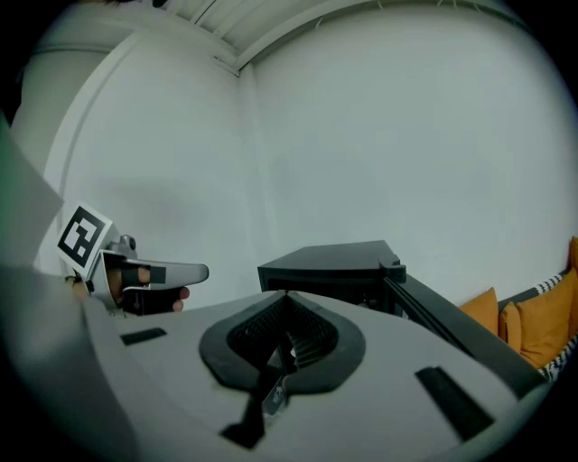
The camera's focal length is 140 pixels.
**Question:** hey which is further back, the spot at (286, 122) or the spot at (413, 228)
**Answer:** the spot at (286, 122)

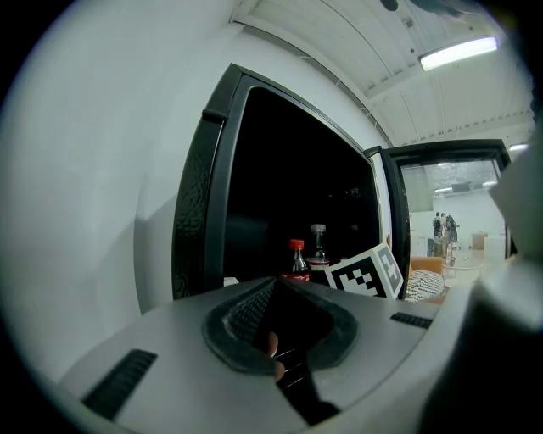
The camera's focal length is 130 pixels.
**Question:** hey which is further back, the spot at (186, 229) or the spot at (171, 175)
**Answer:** the spot at (171, 175)

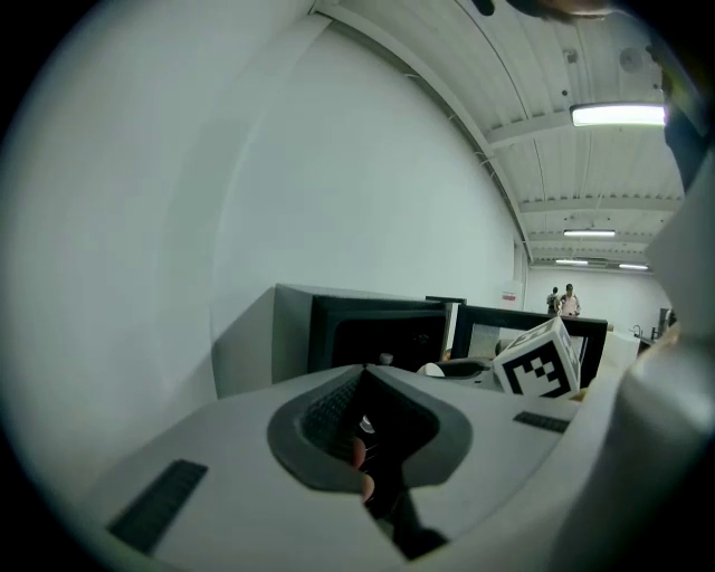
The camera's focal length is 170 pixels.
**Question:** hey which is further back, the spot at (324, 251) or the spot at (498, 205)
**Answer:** the spot at (498, 205)

